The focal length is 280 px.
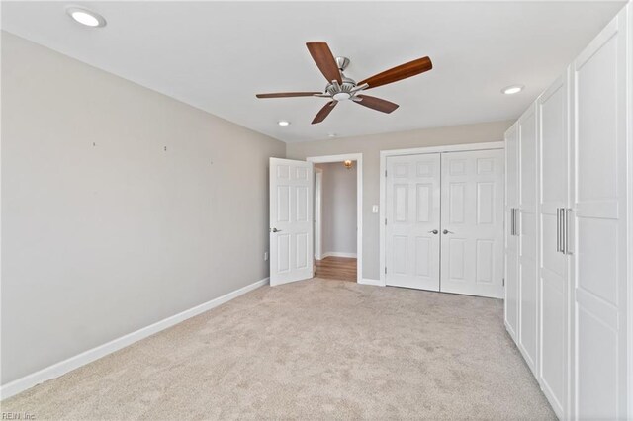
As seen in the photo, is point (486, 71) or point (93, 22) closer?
point (93, 22)

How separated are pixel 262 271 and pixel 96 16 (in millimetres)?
3515

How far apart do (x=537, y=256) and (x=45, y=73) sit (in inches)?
144

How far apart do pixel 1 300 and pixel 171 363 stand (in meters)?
1.16

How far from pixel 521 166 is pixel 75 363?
12.4ft

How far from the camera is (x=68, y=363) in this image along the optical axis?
6.95 ft

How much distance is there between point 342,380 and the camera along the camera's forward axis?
77.9 inches

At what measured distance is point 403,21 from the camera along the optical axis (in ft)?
5.71

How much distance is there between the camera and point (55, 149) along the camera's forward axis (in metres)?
2.06

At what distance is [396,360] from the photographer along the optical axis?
225 centimetres

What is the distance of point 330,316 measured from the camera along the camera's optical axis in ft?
10.4

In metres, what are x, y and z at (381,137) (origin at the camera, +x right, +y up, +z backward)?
(1.03, 1.15, -4.44)

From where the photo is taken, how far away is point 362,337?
2.65 meters

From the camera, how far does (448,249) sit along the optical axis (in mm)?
4066

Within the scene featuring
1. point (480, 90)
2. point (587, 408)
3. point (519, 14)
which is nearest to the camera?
point (587, 408)

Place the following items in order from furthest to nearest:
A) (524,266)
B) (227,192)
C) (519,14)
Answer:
(227,192) > (524,266) > (519,14)

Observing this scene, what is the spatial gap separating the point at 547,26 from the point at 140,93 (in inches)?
128

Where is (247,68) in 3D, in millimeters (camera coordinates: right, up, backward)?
(-576, 1189, -2342)

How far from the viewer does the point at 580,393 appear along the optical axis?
1339 mm

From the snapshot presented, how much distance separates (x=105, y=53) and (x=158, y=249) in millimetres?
1737

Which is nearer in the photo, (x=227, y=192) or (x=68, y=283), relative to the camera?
(x=68, y=283)

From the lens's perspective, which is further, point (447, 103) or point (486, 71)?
point (447, 103)

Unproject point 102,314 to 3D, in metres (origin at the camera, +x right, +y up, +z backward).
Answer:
(-1.80, -0.88, -2.35)
